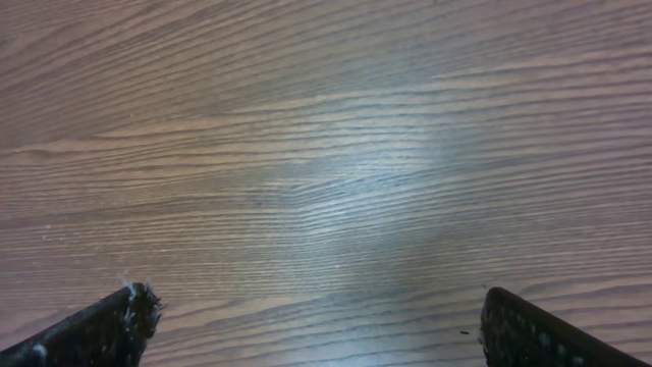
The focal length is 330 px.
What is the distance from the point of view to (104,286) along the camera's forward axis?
305 millimetres

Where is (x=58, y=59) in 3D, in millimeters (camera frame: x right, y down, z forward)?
(-271, -125, 335)

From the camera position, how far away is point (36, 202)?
0.327m

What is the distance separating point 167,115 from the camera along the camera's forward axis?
30.6 cm

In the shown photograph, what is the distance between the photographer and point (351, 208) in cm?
26.7

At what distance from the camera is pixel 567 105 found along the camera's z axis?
0.242 m

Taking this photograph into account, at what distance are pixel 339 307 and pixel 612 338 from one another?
0.625 ft

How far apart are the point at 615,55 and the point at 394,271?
0.227 meters

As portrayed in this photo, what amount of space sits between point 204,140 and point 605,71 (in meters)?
0.321

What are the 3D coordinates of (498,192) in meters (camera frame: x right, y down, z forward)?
(0.132, 0.008, 0.247)

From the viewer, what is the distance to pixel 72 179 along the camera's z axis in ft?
1.051

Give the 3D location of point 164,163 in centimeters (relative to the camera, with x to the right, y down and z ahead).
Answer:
(-14.6, -1.7, 30.2)

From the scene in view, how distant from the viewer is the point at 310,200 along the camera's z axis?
27.4cm

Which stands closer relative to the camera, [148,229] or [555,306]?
[555,306]

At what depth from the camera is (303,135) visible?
0.917ft

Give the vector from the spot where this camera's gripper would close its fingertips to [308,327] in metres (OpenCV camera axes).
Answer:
(-0.012, 0.083, 0.172)

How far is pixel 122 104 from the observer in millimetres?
316

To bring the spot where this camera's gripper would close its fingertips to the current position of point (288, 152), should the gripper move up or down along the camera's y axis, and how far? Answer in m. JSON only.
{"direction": "up", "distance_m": 0.060}

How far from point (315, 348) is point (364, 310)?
0.051 meters

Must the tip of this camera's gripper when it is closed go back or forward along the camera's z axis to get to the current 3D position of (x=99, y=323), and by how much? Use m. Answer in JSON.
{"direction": "back", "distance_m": 0.024}

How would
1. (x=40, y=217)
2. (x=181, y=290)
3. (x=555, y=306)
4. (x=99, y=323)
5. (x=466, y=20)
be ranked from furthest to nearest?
(x=40, y=217), (x=181, y=290), (x=466, y=20), (x=555, y=306), (x=99, y=323)

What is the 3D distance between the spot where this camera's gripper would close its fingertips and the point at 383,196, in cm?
17.7

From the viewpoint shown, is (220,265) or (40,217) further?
(40,217)

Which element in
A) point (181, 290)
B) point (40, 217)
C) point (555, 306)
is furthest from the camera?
point (40, 217)

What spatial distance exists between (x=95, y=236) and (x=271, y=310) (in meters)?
0.186

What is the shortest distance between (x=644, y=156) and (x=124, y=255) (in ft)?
1.393
